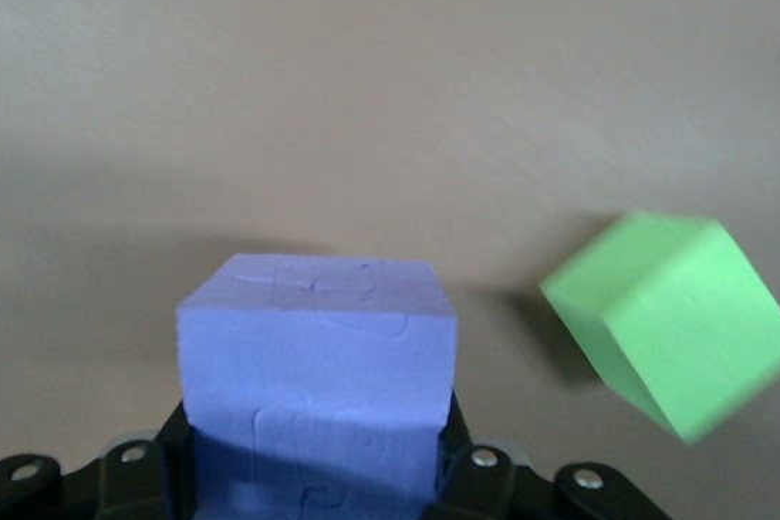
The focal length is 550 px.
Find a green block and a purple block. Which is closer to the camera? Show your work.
Green block: pixel (681, 327), depth ≈ 20.5 cm
Purple block: pixel (317, 360), depth ≈ 11.6 cm
Compare the depths: 11.6 < 20.5
Closer: purple block
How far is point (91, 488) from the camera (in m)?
0.11
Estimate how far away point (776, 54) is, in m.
0.26
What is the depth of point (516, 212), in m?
0.26
